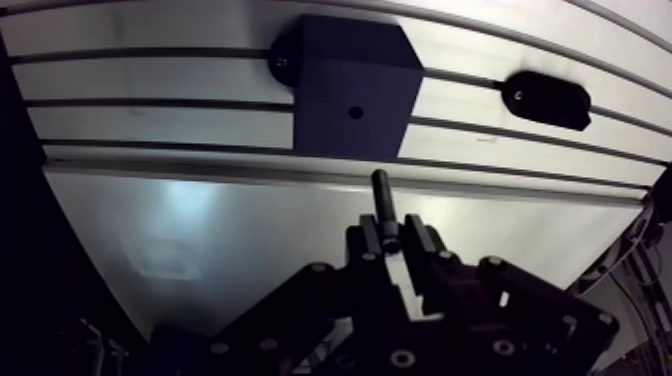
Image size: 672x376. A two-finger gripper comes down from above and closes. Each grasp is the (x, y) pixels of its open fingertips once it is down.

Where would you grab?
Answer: [[542, 125], [560, 65]]

